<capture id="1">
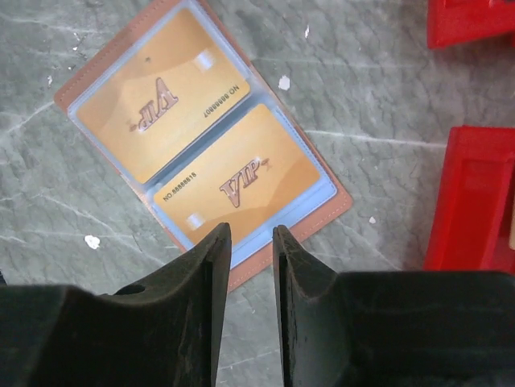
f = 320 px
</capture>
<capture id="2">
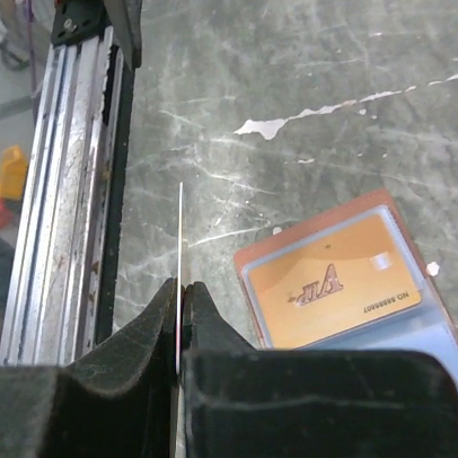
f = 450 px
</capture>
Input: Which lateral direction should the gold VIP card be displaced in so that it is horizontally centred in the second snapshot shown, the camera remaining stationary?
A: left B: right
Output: A
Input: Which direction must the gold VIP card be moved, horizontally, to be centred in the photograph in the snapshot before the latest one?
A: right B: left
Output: A
